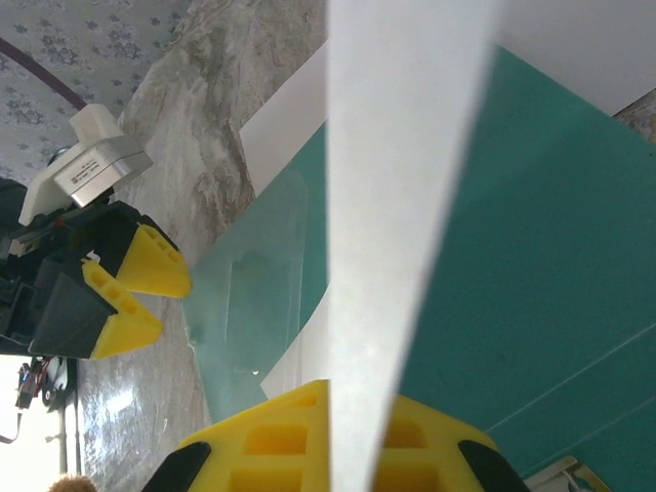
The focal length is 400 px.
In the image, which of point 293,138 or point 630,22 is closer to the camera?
point 630,22

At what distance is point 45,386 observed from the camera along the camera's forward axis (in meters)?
0.50

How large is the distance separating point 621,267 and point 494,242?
0.05 meters

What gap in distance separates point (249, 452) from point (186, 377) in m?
0.30

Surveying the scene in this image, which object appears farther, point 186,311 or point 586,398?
point 186,311

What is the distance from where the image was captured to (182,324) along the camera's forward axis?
1.179ft

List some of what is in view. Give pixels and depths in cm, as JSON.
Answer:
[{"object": "teal folder", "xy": [554, 257], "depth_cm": 18.3}]

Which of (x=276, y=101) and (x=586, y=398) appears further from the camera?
(x=276, y=101)

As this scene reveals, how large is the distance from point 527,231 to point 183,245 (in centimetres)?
31.3

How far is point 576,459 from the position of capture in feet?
0.52

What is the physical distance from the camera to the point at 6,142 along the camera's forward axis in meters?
0.63

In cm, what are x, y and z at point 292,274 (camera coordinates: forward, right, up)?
(28.7, -2.6, -2.0)

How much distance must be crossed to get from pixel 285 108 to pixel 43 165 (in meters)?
0.56

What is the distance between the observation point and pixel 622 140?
0.583ft

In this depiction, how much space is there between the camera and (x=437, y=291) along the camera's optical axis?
215 millimetres

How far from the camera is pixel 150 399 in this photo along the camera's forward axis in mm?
361

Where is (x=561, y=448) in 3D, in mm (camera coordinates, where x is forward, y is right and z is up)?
(163, 95, -83)

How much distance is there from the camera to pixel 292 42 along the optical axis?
0.37m
